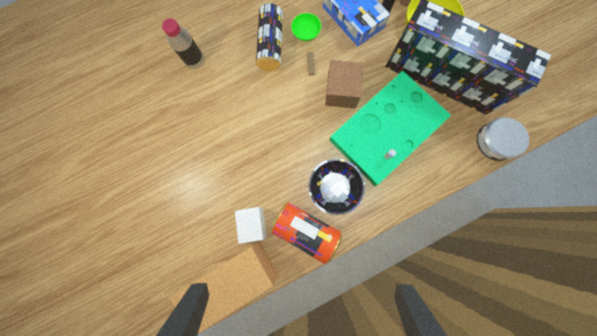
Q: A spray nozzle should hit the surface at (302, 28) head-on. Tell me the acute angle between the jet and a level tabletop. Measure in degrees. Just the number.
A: 90
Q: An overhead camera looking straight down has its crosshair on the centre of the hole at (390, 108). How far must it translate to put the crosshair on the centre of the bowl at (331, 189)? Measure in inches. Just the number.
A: 7.7
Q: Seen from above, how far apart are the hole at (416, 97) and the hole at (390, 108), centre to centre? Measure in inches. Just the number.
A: 2.4
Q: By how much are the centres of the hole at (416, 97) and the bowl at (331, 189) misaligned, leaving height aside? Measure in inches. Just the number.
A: 9.8
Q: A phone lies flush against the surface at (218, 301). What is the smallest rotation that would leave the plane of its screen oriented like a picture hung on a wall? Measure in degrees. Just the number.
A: 90
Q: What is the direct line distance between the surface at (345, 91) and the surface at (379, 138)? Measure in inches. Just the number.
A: 4.5
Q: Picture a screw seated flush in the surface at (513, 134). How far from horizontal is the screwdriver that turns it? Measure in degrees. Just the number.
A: 90
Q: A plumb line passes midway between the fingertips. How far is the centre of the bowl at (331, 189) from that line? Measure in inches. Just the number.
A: 4.2
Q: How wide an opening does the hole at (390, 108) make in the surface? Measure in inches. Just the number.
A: 1.0
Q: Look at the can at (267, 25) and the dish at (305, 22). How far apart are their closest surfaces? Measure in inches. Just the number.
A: 0.8
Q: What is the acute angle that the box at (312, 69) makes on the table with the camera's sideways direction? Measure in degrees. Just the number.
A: 85
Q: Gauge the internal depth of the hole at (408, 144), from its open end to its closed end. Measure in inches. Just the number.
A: 0.3
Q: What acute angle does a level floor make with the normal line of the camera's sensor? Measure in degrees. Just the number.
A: 80
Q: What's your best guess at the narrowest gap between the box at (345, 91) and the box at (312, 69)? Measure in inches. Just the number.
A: 1.1
